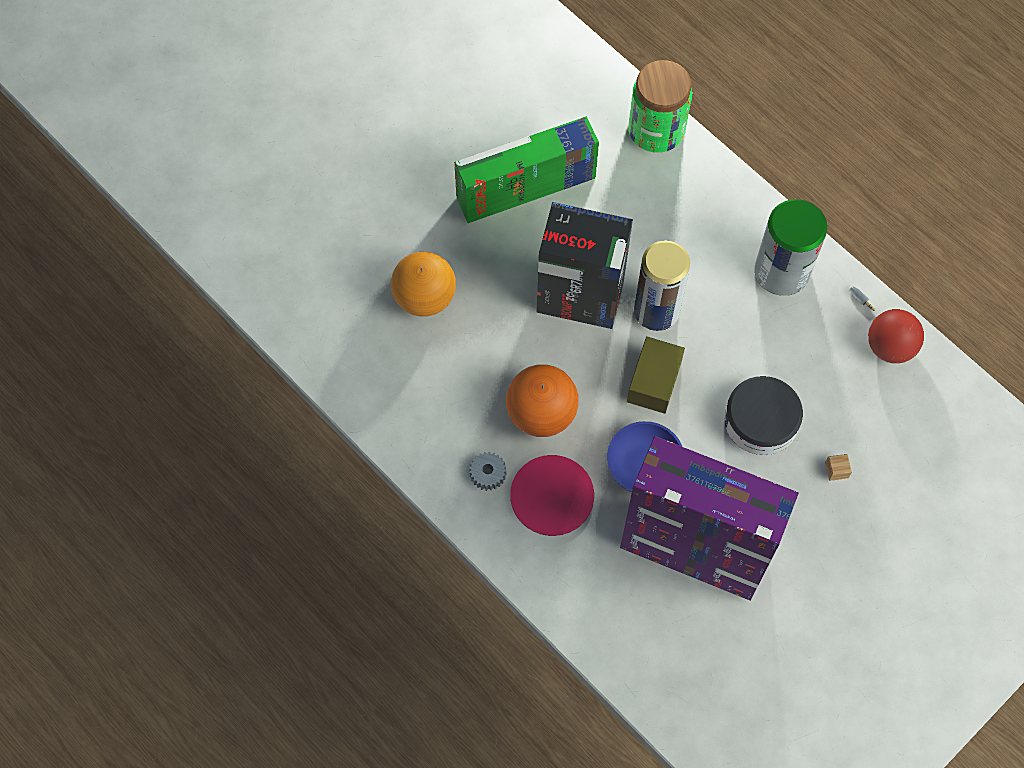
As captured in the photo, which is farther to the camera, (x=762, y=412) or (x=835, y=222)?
(x=835, y=222)

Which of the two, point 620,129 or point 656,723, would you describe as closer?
point 656,723

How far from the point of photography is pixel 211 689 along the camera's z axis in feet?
8.297

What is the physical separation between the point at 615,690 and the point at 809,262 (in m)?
0.525

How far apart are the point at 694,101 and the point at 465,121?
0.935 metres

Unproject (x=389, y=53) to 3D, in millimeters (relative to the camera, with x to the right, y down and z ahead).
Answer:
(-152, -411, 2107)

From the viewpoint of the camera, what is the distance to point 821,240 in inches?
73.89

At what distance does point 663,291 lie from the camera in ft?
6.108

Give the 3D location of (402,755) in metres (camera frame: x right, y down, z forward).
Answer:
(-0.161, 0.547, 2.493)

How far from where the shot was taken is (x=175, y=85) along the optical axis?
6.853 ft

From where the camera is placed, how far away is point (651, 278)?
6.058 ft

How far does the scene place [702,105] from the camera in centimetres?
291.0

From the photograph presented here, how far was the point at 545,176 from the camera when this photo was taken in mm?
1986

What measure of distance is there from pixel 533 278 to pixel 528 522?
0.987 feet

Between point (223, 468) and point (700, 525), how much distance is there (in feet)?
3.811

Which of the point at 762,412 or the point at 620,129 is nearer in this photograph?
the point at 762,412

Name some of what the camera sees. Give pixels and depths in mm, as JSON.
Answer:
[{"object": "box", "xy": [705, 518], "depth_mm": 1667}, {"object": "can", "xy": [661, 285], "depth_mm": 1849}]

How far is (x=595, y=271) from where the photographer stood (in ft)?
6.030
